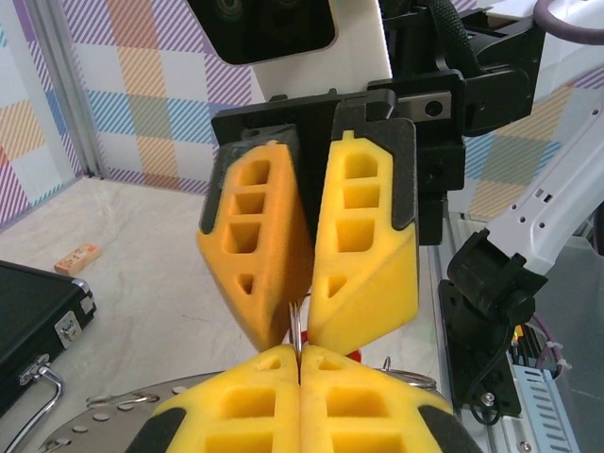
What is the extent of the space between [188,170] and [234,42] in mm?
727

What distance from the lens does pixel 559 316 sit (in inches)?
20.29

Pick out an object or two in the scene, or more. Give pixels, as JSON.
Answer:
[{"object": "keyring", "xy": [297, 326]}]

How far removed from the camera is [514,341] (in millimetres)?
481

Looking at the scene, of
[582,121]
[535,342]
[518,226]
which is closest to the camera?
[518,226]

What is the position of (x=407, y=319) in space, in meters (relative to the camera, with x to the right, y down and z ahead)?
(0.031, 0.026, 0.104)

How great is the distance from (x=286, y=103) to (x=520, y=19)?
18.7 centimetres

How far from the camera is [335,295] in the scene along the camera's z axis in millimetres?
89

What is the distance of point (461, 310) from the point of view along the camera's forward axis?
17.41 inches

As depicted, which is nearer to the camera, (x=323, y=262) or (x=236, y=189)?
(x=323, y=262)

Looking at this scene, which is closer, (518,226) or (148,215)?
(518,226)

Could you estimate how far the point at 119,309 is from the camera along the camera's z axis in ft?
1.63

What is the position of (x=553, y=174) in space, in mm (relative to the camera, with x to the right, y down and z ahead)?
(249, -52, 356)

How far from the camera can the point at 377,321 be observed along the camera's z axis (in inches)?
3.81

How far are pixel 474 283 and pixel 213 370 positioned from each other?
1.008 ft

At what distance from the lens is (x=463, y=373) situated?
42.6 centimetres

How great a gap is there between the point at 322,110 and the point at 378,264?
67 millimetres

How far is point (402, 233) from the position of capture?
9.3 cm
